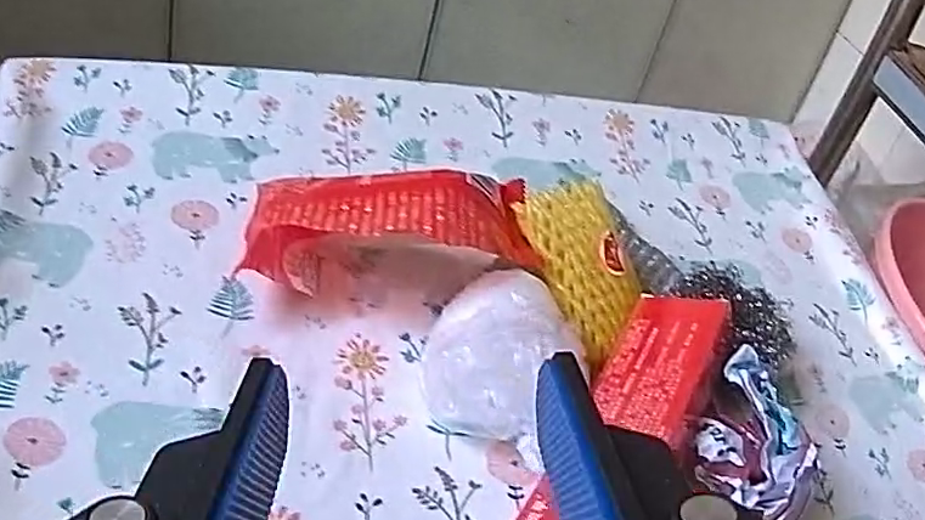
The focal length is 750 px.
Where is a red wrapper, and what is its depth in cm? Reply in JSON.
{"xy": [426, 204], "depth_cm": 28.5}
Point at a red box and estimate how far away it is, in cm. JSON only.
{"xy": [655, 374], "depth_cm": 26.3}
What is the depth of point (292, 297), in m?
0.314
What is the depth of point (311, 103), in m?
0.413
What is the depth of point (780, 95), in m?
1.312
